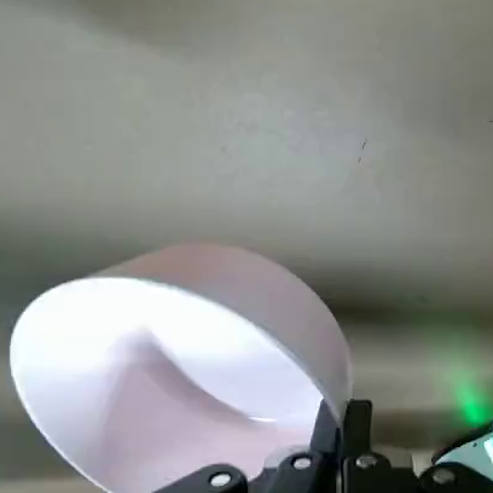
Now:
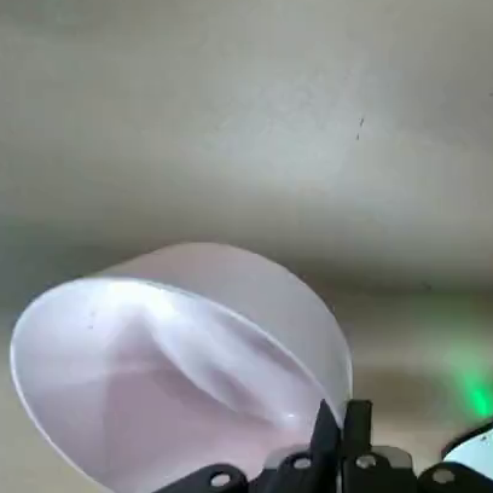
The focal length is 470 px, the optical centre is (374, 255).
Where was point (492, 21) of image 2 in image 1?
[491, 55]
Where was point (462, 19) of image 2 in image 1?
[462, 53]
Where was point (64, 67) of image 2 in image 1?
[82, 93]
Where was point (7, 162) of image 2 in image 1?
[25, 179]
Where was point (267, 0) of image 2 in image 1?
[276, 34]
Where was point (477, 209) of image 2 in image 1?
[473, 229]
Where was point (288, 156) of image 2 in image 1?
[291, 177]
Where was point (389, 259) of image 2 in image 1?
[386, 274]
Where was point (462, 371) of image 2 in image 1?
[455, 381]
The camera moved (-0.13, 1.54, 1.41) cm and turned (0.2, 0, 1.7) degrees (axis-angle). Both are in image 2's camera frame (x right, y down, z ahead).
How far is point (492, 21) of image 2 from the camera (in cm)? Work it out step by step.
Same point in image 1: (491, 55)
Lens distortion: small
Corrected for the turn = (491, 55) rotated by (-0.2, 0, -1.7) degrees = (485, 54)
Disparity in y = 54 - 21 = 33 px
Pixels from centre = 54 - 255 = -201 px
Depth = (focal length · move down - pixels from centre · move ahead) / disparity = (470 · 1.54 - (-201) · 1.41) / 33 = (723.8 - (-283.41)) / 33 = 1007.21 / 33 = 30.5 cm
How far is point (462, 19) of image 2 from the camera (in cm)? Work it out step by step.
Same point in image 1: (462, 53)
Lens distortion: small
Corrected for the turn = (462, 53) rotated by (-0.2, 0, -1.7) degrees = (456, 52)
Disparity in y = 52 - 19 = 33 px
Pixels from centre = 52 - 255 = -203 px
Depth = (focal length · move down - pixels from centre · move ahead) / disparity = (470 · 1.54 - (-203) · 1.41) / 33 = (723.8 - (-286.23)) / 33 = 1010.03 / 33 = 30.6 cm
